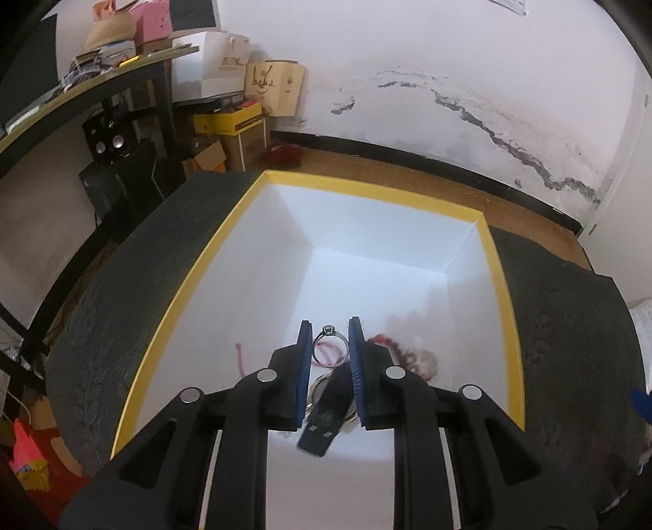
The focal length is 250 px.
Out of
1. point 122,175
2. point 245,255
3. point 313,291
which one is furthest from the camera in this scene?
point 122,175

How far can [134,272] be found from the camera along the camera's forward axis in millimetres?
280

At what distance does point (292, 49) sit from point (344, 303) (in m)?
1.51

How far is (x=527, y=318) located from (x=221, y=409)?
15.01 inches

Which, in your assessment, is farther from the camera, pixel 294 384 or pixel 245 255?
pixel 245 255

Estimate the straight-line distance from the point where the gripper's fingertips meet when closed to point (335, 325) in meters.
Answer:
0.13

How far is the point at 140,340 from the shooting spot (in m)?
0.22

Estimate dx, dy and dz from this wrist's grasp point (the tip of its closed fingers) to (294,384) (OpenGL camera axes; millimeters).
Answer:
(-11, -6, 52)

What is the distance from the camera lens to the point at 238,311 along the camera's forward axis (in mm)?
252

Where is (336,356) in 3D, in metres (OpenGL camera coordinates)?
(0.010, -0.091, -0.234)

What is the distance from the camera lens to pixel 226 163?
3.701ft

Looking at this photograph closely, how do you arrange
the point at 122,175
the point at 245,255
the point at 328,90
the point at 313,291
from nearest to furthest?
the point at 245,255, the point at 313,291, the point at 122,175, the point at 328,90

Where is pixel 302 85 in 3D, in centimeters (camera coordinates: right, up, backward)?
(-14.7, 106.8, -121.1)

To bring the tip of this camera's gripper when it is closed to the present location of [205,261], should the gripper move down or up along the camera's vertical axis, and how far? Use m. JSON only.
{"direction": "up", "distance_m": 0.037}

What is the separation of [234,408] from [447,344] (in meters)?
0.25

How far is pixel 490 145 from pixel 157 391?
1711 mm

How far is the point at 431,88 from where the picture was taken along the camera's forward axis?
104.0 centimetres

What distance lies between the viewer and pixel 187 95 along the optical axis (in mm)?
816

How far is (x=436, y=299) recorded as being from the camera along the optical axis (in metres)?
0.28

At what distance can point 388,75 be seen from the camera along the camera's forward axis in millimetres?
1061

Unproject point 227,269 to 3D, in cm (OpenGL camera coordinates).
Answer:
(-8.8, -0.5, -21.0)

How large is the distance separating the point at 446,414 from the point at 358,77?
4.997 ft

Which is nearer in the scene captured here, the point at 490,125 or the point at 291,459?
the point at 291,459

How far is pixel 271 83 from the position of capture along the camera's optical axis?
1.10 m

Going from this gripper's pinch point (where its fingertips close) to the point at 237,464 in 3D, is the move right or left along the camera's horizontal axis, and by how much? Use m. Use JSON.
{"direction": "left", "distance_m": 0.021}

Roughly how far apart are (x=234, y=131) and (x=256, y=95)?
0.41m

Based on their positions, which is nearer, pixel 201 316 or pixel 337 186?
pixel 201 316
